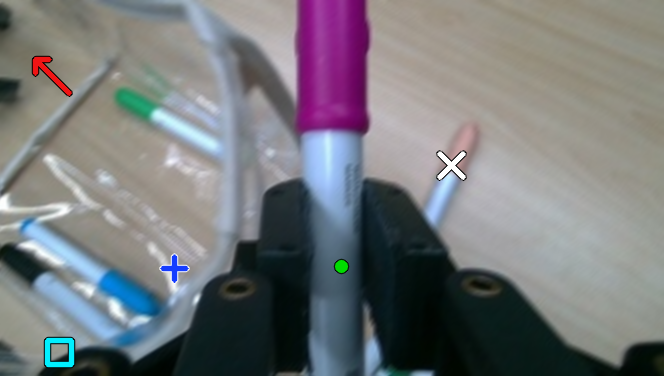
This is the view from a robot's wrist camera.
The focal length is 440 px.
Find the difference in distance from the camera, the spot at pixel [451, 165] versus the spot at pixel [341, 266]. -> 9.0 inches
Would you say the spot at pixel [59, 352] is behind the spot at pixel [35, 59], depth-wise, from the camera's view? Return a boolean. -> False
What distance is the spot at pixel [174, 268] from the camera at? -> 12.4 inches
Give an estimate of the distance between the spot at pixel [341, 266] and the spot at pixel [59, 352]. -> 11.7 inches
